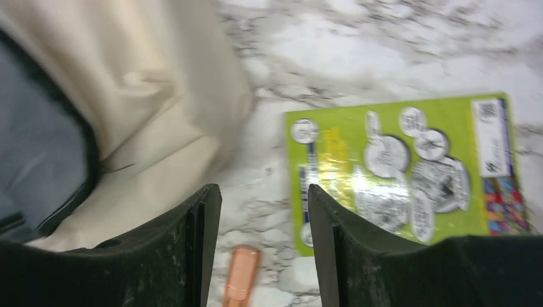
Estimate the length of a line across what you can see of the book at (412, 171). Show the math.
Actual span ~ 19.5 cm
Edges: (290, 184), (515, 162)
Apparent span = sqrt((515 - 290)**2 + (184 - 162)**2) = 226 px
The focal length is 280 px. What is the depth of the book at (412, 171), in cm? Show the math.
Depth = focal length * actual span / apparent span = 280 * 19.5 / 226 = 24.2 cm
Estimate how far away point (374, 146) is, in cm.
24.5
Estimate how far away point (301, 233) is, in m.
0.246
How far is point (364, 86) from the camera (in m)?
0.270
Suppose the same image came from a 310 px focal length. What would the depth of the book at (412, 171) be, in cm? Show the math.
Depth = focal length * actual span / apparent span = 310 * 19.5 / 226 = 26.7 cm
